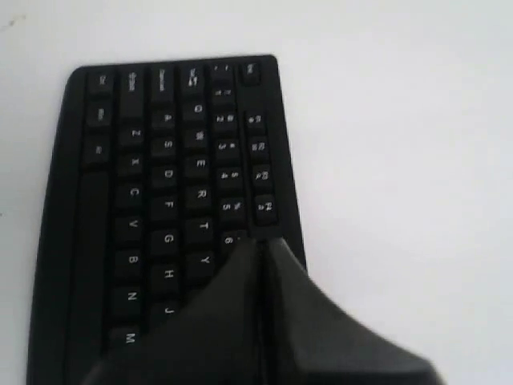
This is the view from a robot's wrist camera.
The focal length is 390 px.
Laterally, the keyboard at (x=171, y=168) lies away from the gripper tips by 5.0 cm to the left.
The keyboard lies ahead of the gripper tips, along the gripper axis, by 12.0 cm.
